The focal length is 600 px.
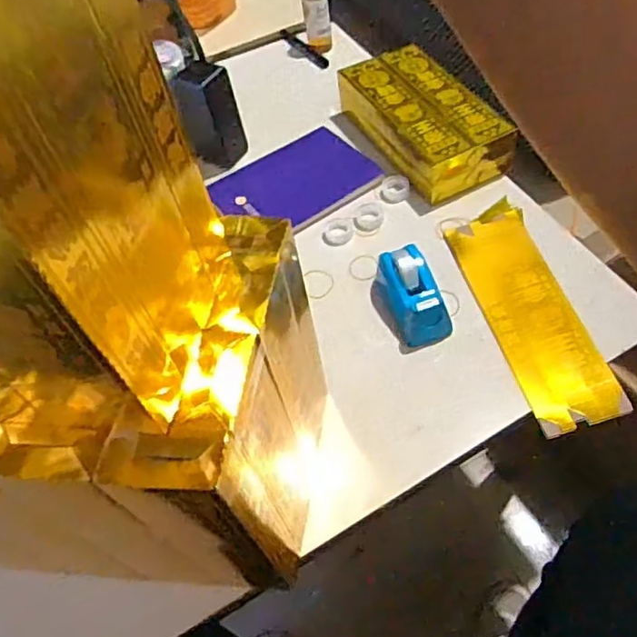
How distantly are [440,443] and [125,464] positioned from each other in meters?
0.352

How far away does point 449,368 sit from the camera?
2.140ft

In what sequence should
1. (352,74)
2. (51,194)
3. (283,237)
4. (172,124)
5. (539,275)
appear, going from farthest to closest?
(352,74)
(539,275)
(283,237)
(172,124)
(51,194)

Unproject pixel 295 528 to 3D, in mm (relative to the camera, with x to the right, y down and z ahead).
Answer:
(-15, 185, 526)

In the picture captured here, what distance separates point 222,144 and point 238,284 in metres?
0.478

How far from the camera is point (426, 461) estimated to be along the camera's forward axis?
1.960 feet

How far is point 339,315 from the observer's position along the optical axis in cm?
71.7

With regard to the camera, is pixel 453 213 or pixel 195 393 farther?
pixel 453 213

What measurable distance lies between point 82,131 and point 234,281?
0.164m

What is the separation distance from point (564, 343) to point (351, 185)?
0.378 meters

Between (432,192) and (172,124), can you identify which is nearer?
(172,124)

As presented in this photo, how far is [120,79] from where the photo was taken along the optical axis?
291mm

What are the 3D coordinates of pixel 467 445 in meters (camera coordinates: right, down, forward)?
(0.158, 0.132, 0.599)

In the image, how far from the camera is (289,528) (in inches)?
20.69

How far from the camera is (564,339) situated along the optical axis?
639 millimetres

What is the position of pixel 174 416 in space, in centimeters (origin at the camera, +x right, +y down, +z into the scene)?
(-7.9, 5.7, 35.9)

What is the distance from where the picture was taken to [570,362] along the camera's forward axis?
2.061ft

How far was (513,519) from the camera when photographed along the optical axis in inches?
41.19

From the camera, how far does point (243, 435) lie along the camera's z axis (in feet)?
1.247

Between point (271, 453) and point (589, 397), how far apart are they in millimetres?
363

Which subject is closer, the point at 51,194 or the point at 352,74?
the point at 51,194

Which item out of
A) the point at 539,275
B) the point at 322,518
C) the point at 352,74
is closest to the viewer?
the point at 322,518

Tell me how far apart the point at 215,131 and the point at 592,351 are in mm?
555
